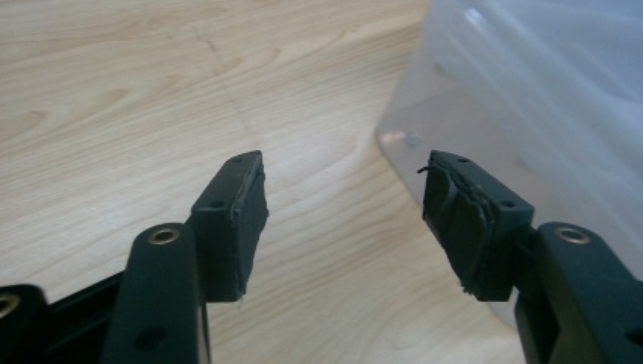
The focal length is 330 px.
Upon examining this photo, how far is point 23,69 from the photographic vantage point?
0.715 feet

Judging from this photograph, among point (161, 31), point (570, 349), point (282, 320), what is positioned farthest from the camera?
point (161, 31)

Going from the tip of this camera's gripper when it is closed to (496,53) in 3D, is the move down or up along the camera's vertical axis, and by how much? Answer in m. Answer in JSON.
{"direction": "up", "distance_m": 0.049}

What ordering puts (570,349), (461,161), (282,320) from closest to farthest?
1. (570,349)
2. (461,161)
3. (282,320)

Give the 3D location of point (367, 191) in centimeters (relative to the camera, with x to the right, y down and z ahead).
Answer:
(3.1, 0.6, 22.0)

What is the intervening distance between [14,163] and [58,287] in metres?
0.08

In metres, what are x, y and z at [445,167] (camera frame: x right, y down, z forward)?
(0.037, -0.004, 0.099)

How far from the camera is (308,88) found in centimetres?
25.2

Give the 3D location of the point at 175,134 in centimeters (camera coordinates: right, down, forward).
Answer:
(-9.6, -3.2, 21.6)

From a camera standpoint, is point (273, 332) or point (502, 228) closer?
point (502, 228)

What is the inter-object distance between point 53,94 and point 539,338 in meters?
0.28

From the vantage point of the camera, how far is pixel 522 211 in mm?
75

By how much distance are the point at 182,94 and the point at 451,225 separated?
0.21m

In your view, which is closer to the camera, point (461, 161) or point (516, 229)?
point (516, 229)

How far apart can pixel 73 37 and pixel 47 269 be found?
0.17 meters

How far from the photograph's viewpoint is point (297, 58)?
0.26 m

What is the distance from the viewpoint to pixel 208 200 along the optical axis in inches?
3.17

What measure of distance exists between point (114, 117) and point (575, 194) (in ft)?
0.83

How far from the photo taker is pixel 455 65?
15.1 cm

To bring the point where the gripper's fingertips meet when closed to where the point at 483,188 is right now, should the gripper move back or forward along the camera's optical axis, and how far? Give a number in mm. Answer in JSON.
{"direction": "back", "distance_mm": 23}

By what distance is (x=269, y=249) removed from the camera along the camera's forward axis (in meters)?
0.19

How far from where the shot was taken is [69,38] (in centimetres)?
23.5

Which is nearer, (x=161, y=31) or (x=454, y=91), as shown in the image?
(x=454, y=91)

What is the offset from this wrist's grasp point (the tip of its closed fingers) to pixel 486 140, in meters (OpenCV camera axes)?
(0.074, -0.016, 0.050)

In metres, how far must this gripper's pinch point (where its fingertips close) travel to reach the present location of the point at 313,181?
0.11

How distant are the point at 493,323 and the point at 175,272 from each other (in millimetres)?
197

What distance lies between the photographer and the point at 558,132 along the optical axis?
0.12m
